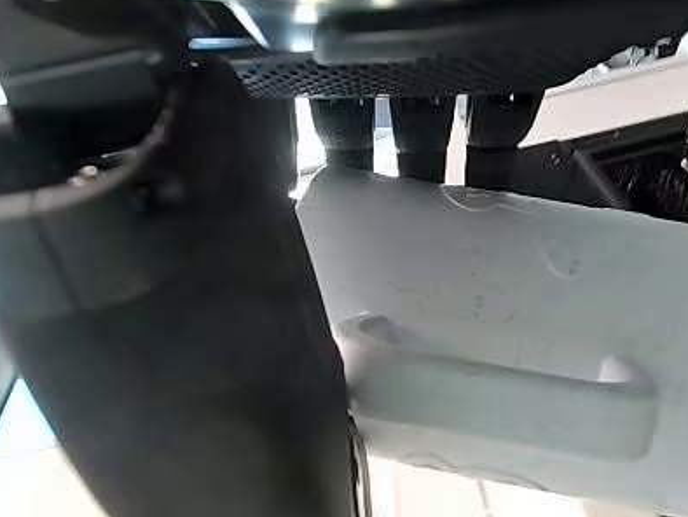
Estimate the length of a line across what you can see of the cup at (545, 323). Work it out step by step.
Actual size ~ 5.3 cm
Edges: (513, 481), (570, 207)
Apparent size = sqrt((570 - 513)**2 + (481 - 207)**2) = 280 px
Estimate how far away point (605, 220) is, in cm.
10.3
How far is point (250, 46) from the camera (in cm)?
6.3
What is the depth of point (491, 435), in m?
0.087
